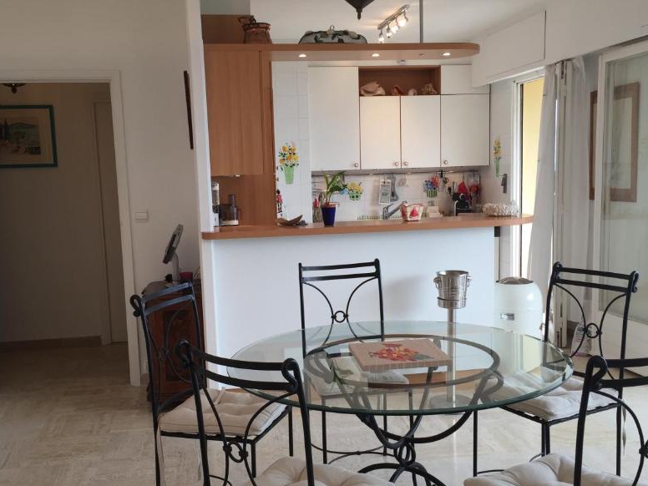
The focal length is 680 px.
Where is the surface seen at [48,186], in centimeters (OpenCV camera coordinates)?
(-218, -45, 534)

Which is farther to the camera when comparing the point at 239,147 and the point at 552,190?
the point at 552,190

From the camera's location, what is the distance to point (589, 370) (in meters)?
1.67

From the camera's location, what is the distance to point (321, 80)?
625cm

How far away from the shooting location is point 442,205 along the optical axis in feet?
22.8

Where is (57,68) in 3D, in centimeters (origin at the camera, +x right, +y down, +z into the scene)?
(-163, -106, 415)

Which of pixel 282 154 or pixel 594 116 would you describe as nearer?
pixel 594 116

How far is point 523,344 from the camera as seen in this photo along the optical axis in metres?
2.63

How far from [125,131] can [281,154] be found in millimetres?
2114

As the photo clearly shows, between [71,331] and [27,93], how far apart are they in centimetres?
191

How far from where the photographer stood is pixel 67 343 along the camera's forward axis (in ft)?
17.9

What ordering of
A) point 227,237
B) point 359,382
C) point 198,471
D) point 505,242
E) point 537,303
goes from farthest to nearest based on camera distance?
point 505,242
point 537,303
point 227,237
point 198,471
point 359,382

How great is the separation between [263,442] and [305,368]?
1.19 m

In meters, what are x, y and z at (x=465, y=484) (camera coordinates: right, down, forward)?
(0.43, 0.73, 2.03)

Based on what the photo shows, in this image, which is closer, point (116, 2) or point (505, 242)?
point (116, 2)

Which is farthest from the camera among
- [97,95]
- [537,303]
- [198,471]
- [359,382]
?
[97,95]

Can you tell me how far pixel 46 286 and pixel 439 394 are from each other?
4244mm

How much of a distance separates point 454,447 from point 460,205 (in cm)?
382

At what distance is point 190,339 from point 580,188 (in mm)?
2902

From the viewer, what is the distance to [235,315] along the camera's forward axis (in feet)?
12.8

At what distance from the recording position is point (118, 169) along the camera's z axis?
4266mm

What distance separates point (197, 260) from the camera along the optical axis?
4.44 metres

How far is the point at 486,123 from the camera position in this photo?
6580 millimetres
